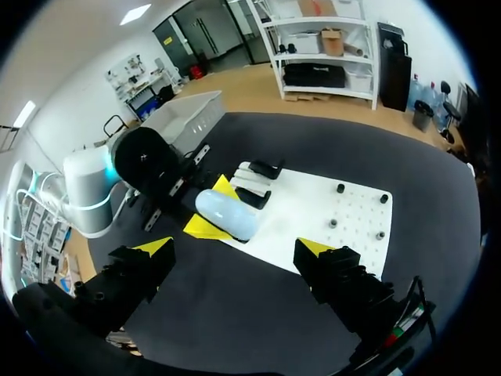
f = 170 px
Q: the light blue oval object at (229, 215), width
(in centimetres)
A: About 2.5 centimeters
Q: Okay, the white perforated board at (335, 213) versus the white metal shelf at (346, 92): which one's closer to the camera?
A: The white perforated board
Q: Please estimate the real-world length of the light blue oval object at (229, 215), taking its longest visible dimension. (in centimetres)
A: About 5.6 centimeters
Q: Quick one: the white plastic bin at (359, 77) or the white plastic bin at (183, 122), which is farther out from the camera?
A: The white plastic bin at (359, 77)
